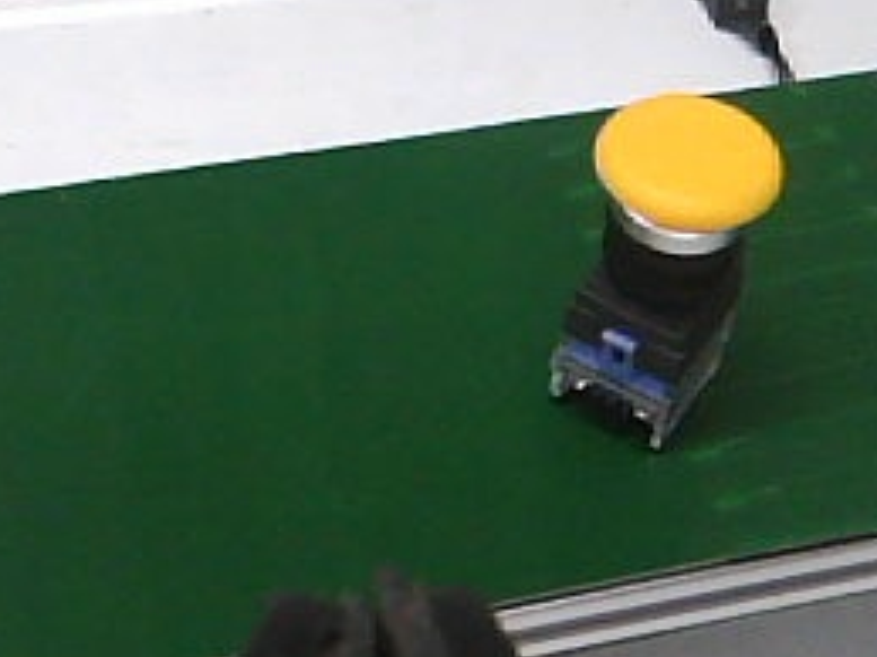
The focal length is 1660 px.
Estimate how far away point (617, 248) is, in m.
0.342
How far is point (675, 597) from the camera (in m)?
0.363
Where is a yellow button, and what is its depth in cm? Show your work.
Location: (685, 160)
Opposite edges: (597, 164), (780, 164)
Span in the image = 780 - 597 = 183 px
Real span ~ 3.5 cm
Distance from the camera = focal length * real span / span in the image = 1660 * 3.5 / 183 = 31.7 cm
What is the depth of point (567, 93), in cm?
57.6
